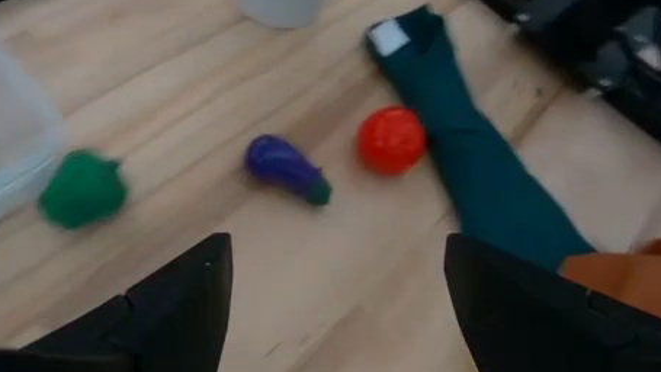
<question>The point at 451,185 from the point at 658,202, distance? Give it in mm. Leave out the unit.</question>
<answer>234</answer>
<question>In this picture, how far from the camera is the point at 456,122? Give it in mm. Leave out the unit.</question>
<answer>426</answer>
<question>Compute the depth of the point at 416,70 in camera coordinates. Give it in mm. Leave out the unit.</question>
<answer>446</answer>
